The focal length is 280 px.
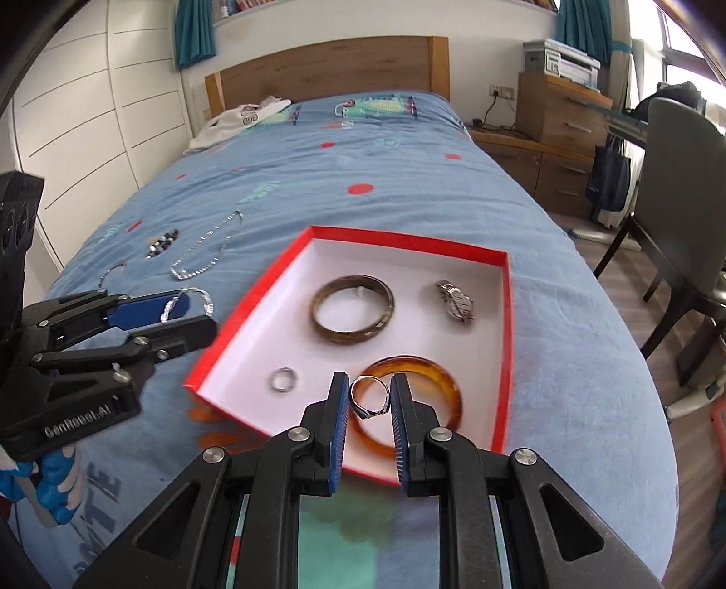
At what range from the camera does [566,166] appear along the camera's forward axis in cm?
113.4

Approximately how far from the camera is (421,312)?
0.236 metres

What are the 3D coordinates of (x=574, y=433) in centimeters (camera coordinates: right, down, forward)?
(14.5, 8.8, 14.3)

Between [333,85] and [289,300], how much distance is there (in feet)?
5.416

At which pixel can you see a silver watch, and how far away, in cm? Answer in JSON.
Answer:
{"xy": [456, 301], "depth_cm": 22.6}

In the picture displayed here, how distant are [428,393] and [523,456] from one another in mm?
124

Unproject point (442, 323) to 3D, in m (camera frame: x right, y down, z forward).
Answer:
(0.060, 0.012, 0.227)

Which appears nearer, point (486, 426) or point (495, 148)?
point (486, 426)

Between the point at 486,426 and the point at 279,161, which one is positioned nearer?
the point at 486,426

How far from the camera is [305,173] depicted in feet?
1.716

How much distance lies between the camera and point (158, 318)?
0.142 metres

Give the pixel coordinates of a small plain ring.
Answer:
(284, 379)

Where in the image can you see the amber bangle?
(446, 384)

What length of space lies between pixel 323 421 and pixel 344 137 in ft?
2.891

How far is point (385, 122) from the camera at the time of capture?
92.9cm

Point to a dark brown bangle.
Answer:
[352, 310]

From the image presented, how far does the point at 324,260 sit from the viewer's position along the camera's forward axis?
0.298 metres

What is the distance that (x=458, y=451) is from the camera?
6.7 cm

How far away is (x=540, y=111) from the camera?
39.55 inches

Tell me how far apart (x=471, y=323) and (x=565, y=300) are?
116mm

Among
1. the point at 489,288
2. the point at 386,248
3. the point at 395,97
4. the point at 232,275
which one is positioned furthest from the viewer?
the point at 395,97

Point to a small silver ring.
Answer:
[370,396]
